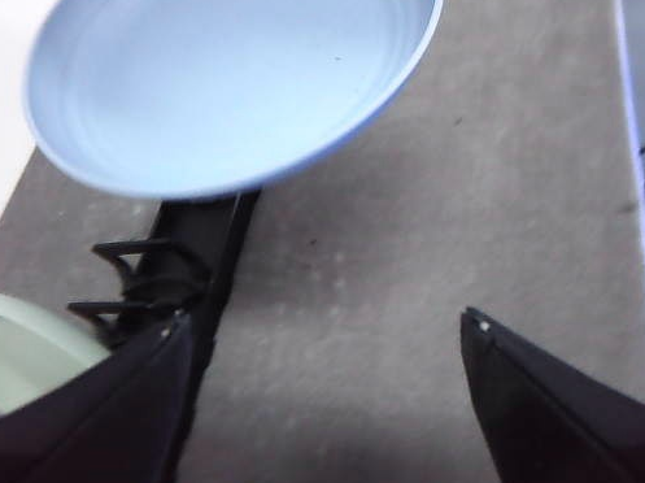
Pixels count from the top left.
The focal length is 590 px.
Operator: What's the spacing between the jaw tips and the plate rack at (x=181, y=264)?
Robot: 43.4 cm.
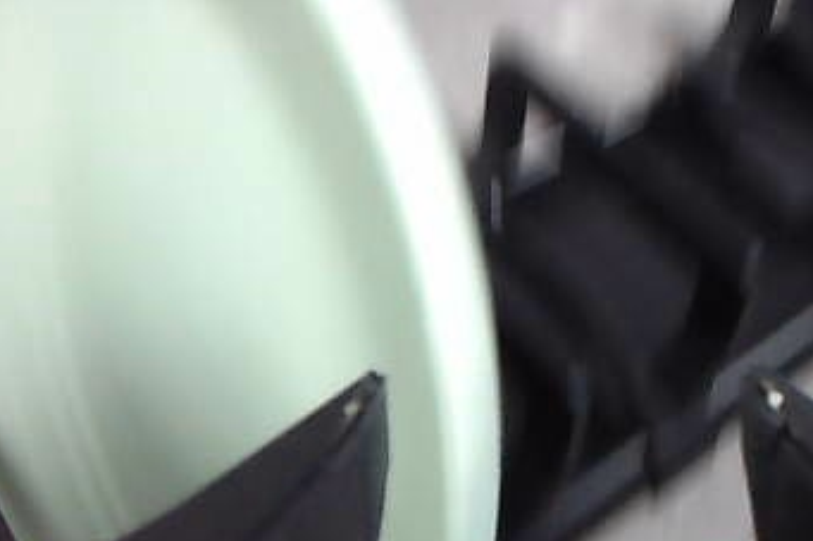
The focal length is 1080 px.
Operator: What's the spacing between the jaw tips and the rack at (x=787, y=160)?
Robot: 25.9 cm.
